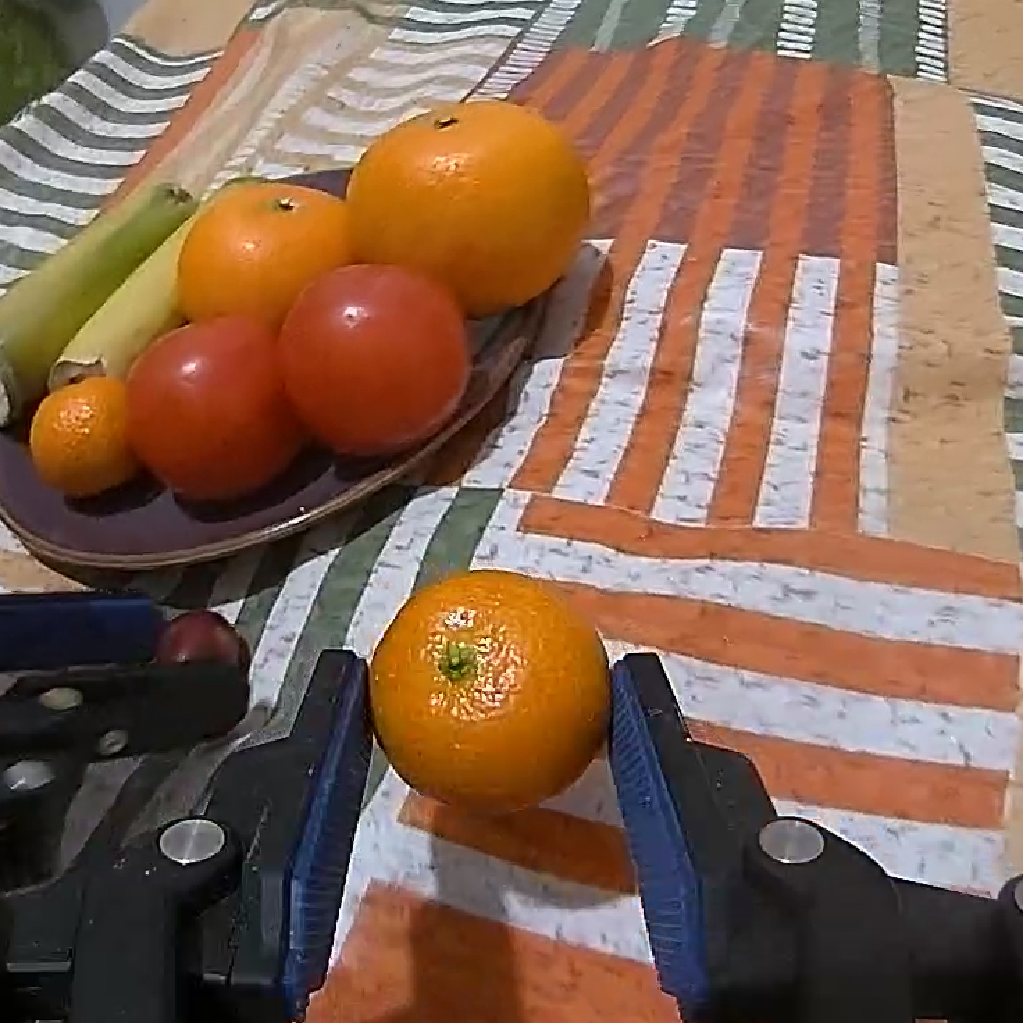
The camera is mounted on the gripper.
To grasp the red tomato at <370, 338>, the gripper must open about two inches.
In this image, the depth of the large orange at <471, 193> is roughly eight inches.
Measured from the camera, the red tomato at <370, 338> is eight inches away.
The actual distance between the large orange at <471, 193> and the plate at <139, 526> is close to five inches.
